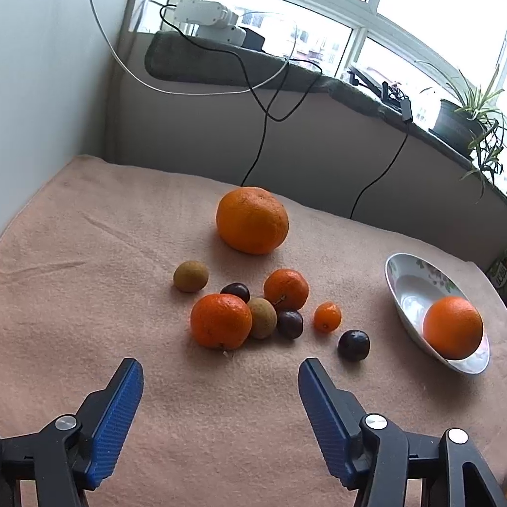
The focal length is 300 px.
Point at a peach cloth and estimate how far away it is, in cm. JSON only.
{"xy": [220, 497], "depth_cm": 13.1}
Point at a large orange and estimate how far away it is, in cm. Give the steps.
Position in the image: (252, 222)
Endpoints: (216, 220), (288, 220)
Size in pixels = 288 - 216 = 72 px
Physical size ≈ 6.7 cm
Distance = focal length · physical size / size in pixels = 300 · 6.7 / 72 = 27.9 cm
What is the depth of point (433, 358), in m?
0.247
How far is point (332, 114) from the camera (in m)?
0.430
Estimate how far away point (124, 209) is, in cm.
29.1
